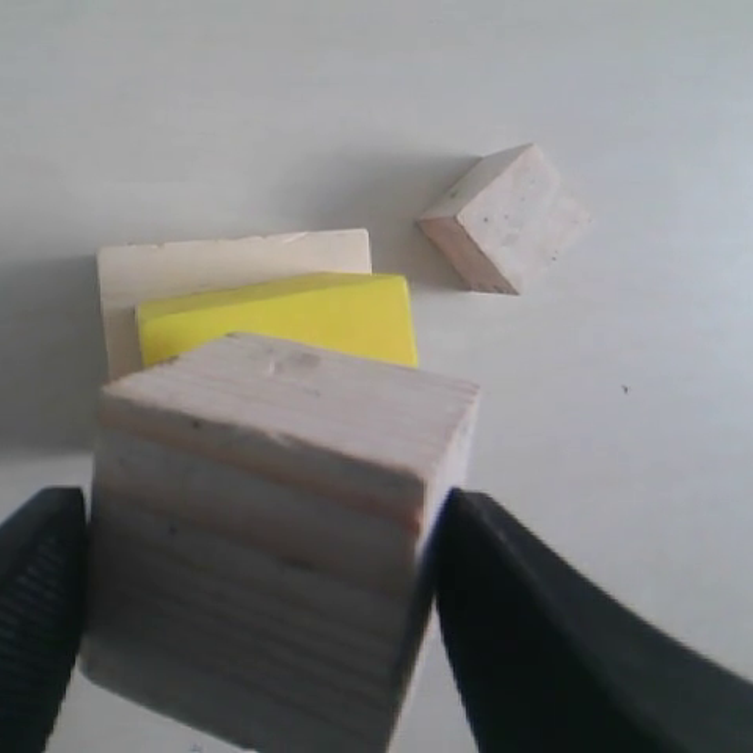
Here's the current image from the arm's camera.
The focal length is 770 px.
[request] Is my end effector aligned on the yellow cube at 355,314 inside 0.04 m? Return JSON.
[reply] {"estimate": true}
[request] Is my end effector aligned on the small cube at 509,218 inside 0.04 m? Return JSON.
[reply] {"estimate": false}
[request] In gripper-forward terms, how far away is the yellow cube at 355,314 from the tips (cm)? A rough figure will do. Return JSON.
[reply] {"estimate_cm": 6}
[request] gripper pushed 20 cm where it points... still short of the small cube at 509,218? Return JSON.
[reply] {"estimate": false}
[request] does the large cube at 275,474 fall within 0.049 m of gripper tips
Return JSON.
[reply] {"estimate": true}
